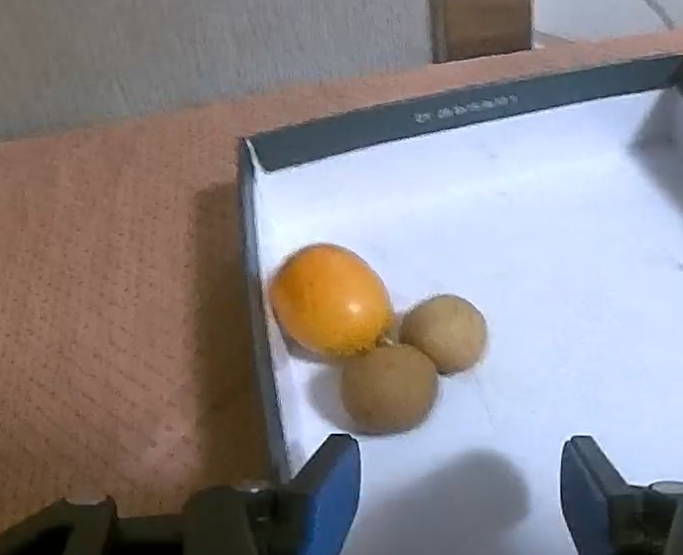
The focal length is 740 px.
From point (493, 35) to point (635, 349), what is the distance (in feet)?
0.824

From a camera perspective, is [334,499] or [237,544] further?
[334,499]

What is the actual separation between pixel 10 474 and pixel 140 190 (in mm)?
143

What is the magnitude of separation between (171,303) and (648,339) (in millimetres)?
161

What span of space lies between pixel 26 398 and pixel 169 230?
0.293 feet

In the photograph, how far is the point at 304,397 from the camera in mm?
216

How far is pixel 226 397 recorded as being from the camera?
0.224 meters

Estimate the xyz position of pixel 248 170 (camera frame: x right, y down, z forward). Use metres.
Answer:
(-0.032, -0.036, 0.251)

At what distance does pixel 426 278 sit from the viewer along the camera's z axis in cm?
24.4

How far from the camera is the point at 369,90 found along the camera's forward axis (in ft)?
1.156

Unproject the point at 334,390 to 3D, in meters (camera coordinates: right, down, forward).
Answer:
(-0.003, 0.033, 0.216)

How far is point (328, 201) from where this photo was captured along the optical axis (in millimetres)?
267

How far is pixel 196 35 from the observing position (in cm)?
39.3

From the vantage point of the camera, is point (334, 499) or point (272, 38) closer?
point (334, 499)

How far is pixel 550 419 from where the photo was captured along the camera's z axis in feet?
0.644

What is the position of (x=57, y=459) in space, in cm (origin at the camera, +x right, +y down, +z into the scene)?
(-9.0, 5.5, 21.6)

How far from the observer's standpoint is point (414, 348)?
20.5cm

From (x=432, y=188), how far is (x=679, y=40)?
0.193 meters

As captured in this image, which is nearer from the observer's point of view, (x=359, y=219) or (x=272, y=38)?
(x=359, y=219)

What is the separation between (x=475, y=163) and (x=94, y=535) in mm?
209

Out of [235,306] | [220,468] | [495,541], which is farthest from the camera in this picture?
[235,306]

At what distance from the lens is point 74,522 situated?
96mm

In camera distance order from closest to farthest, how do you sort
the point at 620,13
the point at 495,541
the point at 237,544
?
the point at 237,544 < the point at 495,541 < the point at 620,13
